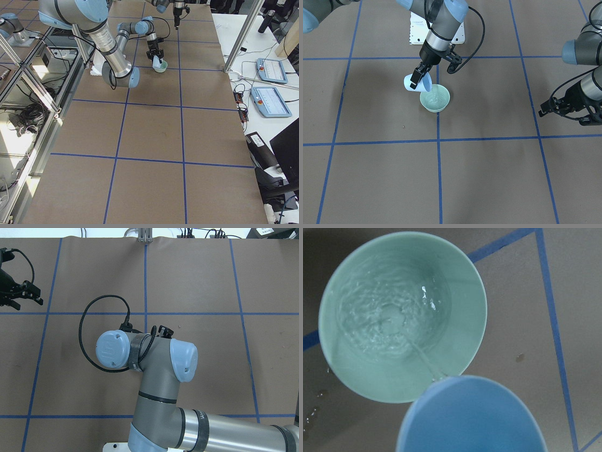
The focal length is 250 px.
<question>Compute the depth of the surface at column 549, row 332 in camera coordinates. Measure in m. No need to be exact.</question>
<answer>0.31</answer>
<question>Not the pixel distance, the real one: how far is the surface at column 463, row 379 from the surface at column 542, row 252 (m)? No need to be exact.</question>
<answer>0.18</answer>
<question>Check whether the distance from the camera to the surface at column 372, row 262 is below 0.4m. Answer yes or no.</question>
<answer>Yes.</answer>
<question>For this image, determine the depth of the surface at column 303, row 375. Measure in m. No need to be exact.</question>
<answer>0.19</answer>
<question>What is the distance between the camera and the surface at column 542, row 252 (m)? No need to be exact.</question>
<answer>0.26</answer>
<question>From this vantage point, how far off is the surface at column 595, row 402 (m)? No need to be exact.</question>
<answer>0.41</answer>
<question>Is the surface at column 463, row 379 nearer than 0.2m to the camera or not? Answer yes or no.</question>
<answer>Yes.</answer>
